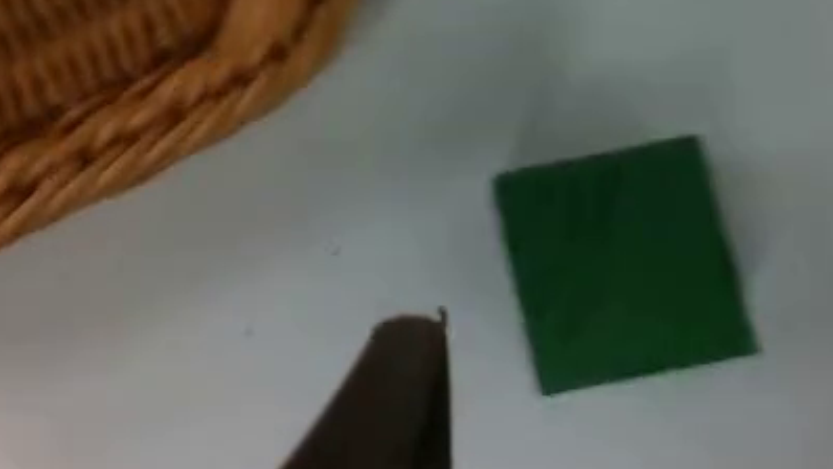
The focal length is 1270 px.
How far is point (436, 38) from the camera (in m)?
0.34
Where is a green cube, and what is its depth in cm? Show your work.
Position in the image: (626, 281)
Edge pixels: (603, 155), (646, 372)
Size in pixels = sqrt((646 - 603)**2 + (372 - 155)**2) = 221 px
Actual size ~ 4.7 cm
Depth = focal length * actual size / size in pixels = 1270 * 4.7 / 221 = 27.0 cm
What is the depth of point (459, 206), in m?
0.33
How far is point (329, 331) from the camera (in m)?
0.32
